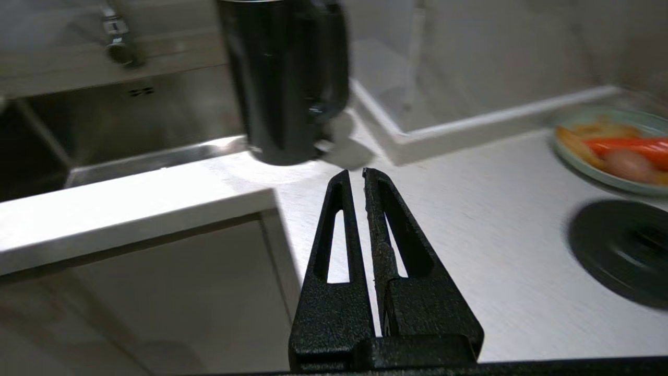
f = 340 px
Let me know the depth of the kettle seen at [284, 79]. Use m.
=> 0.422 m.
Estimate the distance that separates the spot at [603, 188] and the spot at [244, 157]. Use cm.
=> 50.4 cm.
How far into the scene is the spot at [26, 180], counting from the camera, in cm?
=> 70.8 cm.
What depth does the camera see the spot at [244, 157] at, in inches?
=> 20.6 in.
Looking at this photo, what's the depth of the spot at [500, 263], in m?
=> 0.366 m.
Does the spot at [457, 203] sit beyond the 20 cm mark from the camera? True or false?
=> True.
